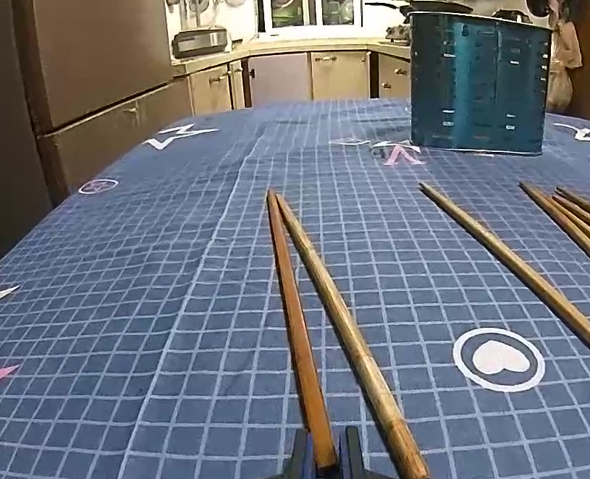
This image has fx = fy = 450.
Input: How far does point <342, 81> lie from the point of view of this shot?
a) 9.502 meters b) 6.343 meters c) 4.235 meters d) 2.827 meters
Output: d
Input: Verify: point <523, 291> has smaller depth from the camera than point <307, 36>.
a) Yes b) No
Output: a
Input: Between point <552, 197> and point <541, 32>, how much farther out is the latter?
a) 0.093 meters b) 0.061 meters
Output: b
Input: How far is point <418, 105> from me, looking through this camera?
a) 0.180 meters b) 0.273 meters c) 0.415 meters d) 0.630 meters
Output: c
